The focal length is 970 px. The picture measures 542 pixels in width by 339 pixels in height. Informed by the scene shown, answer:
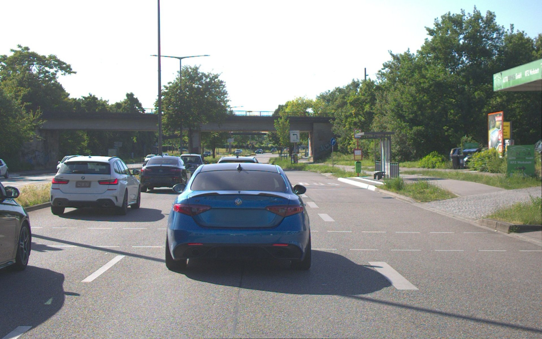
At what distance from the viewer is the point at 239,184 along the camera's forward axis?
1186 centimetres

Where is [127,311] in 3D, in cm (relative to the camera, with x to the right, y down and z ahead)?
(-140, 142, 955)

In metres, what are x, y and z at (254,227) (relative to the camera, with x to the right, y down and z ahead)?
(-0.18, 0.72, 11.35)

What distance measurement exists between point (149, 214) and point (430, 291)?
1440 centimetres

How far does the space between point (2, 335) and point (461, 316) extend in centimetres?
429

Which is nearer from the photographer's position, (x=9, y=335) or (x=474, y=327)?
(x=9, y=335)

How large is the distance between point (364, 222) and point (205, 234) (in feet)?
39.0

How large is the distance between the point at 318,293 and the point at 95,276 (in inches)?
119

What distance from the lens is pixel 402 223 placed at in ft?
75.5

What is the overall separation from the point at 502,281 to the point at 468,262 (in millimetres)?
2221

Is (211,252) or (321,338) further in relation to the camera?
(211,252)

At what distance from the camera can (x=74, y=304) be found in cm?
986

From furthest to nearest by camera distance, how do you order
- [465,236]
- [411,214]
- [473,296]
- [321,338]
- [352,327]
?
1. [411,214]
2. [465,236]
3. [473,296]
4. [352,327]
5. [321,338]

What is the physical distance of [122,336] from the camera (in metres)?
8.21

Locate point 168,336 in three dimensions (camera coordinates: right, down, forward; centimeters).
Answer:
(-85, 144, 819)

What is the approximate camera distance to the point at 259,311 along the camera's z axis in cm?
968

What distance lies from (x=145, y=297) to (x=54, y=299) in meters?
0.97

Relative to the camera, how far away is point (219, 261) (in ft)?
37.5

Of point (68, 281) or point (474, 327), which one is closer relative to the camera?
point (474, 327)

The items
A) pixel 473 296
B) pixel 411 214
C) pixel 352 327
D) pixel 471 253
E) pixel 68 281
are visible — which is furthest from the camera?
pixel 411 214

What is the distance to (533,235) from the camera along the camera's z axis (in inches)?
766

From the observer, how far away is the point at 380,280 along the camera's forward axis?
12.0 meters

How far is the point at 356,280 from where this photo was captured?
12.1 metres
